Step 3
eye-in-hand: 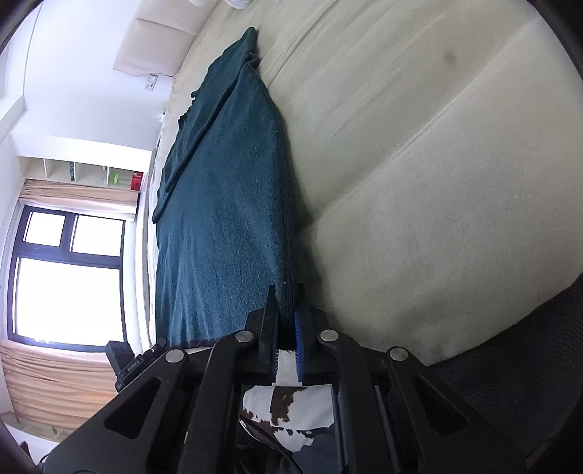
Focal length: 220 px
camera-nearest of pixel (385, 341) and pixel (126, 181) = Pixel (385, 341)
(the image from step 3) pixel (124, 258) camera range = 2.01 m
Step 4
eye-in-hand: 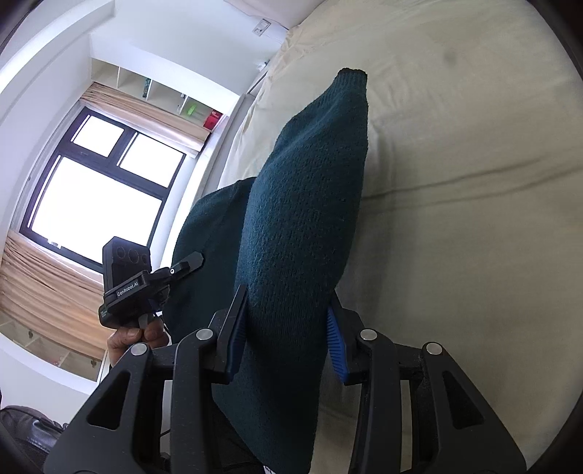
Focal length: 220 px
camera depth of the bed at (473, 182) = 0.12 m
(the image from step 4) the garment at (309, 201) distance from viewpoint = 0.11 m
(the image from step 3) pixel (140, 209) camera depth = 1.87 m
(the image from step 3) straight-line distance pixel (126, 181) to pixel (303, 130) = 2.70 m
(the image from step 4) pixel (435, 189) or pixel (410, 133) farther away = Pixel (410, 133)
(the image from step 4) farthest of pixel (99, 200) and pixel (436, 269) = Pixel (99, 200)
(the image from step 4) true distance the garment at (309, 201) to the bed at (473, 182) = 0.13 m
